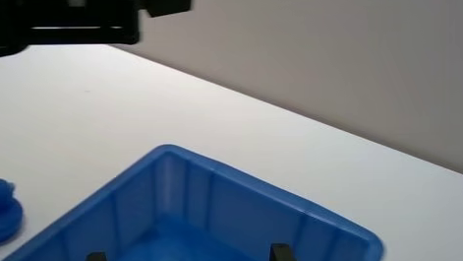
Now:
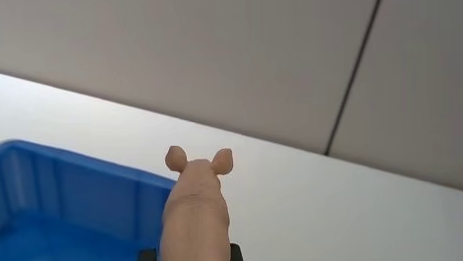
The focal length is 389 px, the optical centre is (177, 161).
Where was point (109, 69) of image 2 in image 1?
[262, 64]
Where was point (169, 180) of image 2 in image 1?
[342, 219]
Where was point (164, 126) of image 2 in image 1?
[318, 135]
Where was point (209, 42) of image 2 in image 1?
[391, 44]
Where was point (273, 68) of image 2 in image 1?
out of view
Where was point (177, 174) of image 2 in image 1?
[333, 197]
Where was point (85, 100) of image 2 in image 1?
[231, 95]
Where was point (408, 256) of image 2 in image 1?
out of view
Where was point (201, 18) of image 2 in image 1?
[385, 14]
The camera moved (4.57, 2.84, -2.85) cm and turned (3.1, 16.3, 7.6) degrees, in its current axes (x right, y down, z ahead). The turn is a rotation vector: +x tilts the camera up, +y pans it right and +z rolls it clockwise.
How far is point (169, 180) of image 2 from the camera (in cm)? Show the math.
Same point in image 1: (342, 219)
Lens distortion: small
Corrected for the turn = (342, 219) rotated by (-3.1, -16.3, -7.6) degrees = (231, 222)
Disparity in x = 231 − 169 = 62 px
Pixels from centre = 231 − 177 = 54 px
Depth = (focal length × move right − pixels from centre × move ahead) ÷ disparity = (389 × 4.57 − 54 × (-2.85)) ÷ 62 = (1777.73 − (-153.9)) ÷ 62 = 1931.63 ÷ 62 = 31.2 cm
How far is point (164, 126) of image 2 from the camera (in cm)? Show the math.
Same point in image 1: (318, 135)
Lens distortion: small
Corrected for the turn = (318, 135) rotated by (-3.1, -16.3, -7.6) degrees = (199, 147)
Disparity in x = 199 − 164 = 35 px
Pixels from centre = 199 − 177 = 22 px
Depth = (focal length × move right − pixels from centre × move ahead) ÷ disparity = (389 × 4.57 − 22 × (-2.85)) ÷ 35 = (1777.73 − (-62.7)) ÷ 35 = 1840.43 ÷ 35 = 52.6 cm
